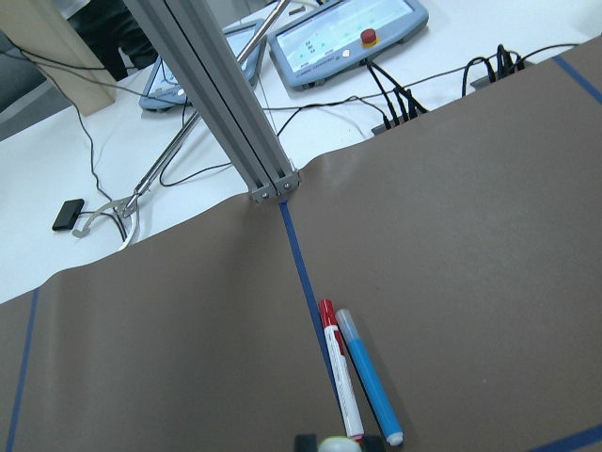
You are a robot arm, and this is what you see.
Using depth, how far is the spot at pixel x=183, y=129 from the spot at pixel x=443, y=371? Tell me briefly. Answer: My estimate is 66.6 centimeters.
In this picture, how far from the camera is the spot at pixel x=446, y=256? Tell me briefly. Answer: Its depth is about 46.4 centimeters.
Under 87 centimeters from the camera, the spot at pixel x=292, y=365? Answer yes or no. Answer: Yes.
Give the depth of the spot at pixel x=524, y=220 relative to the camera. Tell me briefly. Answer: I'd say 45.7 centimeters.
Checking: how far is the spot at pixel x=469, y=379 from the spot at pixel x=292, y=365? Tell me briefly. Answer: Somewhere around 17.3 centimeters.
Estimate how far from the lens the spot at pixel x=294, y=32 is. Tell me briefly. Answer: Approximately 94.8 centimeters.
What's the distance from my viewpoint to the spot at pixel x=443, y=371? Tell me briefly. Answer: Depth: 40.1 centimeters.
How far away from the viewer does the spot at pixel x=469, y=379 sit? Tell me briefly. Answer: It's about 39.0 centimeters away.
